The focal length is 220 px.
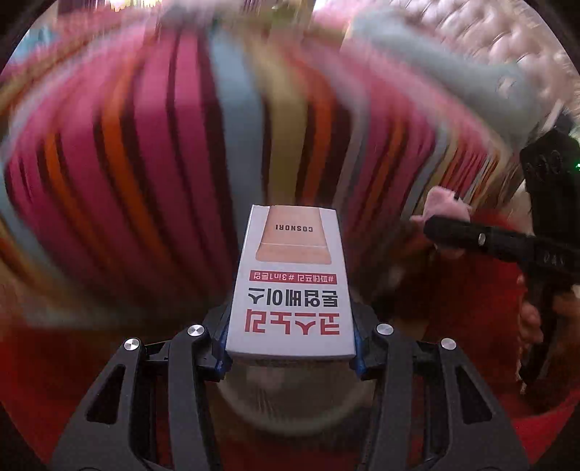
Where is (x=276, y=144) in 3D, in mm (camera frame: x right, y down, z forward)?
(-11, -75, 173)

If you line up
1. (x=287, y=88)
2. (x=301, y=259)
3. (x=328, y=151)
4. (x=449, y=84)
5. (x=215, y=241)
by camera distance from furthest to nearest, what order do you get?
1. (x=449, y=84)
2. (x=215, y=241)
3. (x=328, y=151)
4. (x=287, y=88)
5. (x=301, y=259)

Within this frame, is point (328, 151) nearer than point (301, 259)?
No

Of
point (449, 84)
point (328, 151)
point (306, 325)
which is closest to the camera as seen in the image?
point (306, 325)

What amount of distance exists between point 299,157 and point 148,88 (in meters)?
0.142

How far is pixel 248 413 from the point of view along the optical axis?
22.8 cm

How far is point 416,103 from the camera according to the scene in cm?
20.3

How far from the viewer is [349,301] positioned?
8.7 centimetres

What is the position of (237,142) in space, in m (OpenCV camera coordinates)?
(-0.040, -0.072, 0.159)

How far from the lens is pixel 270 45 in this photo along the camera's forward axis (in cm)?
16.8

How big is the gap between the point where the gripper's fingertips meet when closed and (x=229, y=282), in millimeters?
217

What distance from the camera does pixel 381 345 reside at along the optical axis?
70 millimetres

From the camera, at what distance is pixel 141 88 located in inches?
4.33

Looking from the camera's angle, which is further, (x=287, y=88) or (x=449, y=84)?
(x=449, y=84)

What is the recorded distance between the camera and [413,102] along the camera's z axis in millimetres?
201

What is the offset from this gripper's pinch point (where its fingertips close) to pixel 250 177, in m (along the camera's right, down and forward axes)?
(-0.034, -0.086, 0.058)

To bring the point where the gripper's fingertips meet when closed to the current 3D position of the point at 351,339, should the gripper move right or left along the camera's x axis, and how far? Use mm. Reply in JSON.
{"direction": "right", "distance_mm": 24}

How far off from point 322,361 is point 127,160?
7.10 inches

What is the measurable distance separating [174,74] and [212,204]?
122 millimetres

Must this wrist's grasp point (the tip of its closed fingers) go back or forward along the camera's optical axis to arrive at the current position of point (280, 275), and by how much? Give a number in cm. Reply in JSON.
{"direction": "back", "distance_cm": 3.7}

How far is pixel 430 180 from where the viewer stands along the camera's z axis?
0.296m

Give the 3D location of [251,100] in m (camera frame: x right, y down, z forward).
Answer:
(-0.028, -0.100, 0.141)

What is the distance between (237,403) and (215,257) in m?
0.200

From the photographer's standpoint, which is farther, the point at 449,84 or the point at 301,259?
the point at 449,84

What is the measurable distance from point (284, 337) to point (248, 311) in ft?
0.058

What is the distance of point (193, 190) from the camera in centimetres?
17.5

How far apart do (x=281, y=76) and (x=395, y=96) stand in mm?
133
